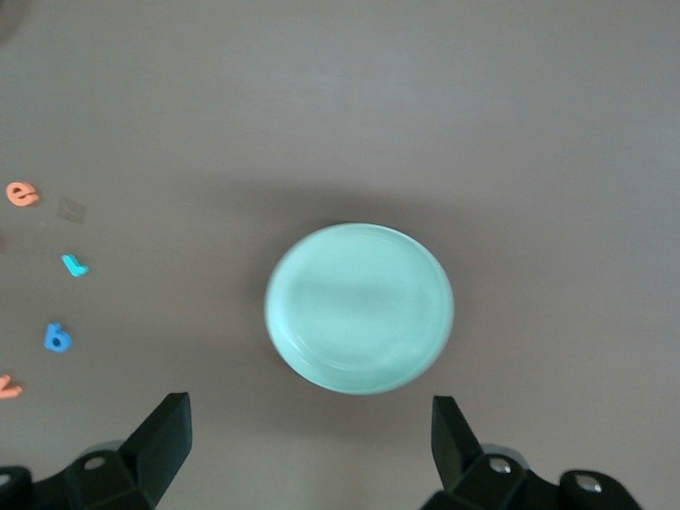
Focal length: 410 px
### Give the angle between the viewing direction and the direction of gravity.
16 deg

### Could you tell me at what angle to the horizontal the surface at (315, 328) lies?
4 deg

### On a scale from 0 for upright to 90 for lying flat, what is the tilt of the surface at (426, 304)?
70 deg

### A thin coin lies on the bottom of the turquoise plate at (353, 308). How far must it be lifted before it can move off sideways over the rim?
0.8 inches

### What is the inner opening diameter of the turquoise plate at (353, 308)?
7.4 inches

